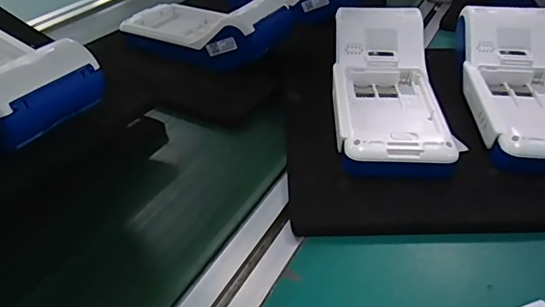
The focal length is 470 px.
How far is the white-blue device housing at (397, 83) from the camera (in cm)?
38.2
